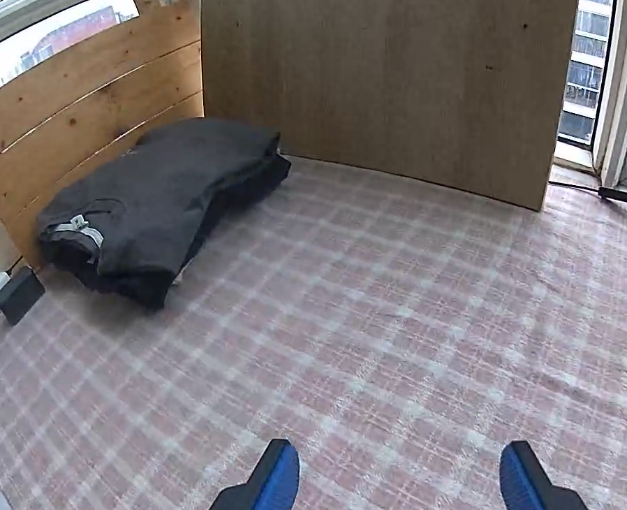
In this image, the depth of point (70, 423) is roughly 32.3 centimeters.
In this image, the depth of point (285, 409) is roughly 29.5 centimeters.
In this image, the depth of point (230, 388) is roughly 32.1 centimeters.
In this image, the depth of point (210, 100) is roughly 72.1 centimeters.
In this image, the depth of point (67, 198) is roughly 52.9 centimeters.
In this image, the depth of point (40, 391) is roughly 36.1 centimeters.
